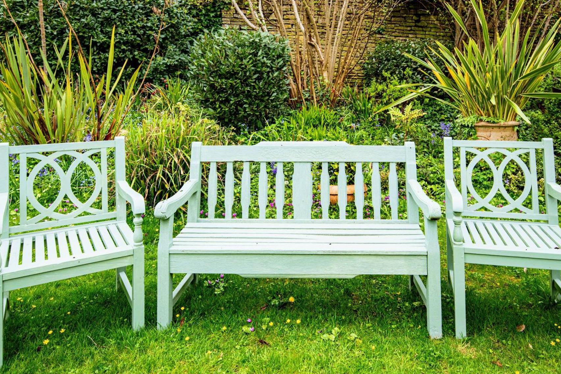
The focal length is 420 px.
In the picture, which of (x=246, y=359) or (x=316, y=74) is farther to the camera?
(x=316, y=74)

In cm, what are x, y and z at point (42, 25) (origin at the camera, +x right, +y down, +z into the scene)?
(-182, -123, 320)

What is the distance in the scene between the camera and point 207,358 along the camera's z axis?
1.88 m

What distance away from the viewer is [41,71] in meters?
3.27

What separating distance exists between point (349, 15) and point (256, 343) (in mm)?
6437

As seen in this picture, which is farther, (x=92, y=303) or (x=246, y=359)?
(x=92, y=303)

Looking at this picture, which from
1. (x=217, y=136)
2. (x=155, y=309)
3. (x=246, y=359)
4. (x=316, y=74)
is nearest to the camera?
(x=246, y=359)

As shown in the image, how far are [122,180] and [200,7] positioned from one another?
593 centimetres

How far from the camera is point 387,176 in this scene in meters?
4.28

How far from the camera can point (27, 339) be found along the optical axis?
2.00 meters

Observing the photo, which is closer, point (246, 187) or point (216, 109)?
point (246, 187)

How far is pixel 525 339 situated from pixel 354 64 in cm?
637

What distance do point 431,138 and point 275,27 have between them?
3.87 meters

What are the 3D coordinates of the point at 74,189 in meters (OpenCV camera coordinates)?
(-1.92, 0.03, 3.91)

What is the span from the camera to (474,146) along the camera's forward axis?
8.07 ft

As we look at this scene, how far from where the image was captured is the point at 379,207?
2471mm

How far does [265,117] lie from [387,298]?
3135 millimetres

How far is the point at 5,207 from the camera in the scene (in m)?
1.98

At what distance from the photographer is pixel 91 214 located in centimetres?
323

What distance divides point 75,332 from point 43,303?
435mm

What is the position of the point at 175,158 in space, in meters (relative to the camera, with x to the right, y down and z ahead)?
(-0.94, -0.26, 3.73)

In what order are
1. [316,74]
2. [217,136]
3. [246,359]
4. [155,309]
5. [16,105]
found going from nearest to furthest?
[246,359] < [155,309] < [16,105] < [217,136] < [316,74]

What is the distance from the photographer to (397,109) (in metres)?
4.77
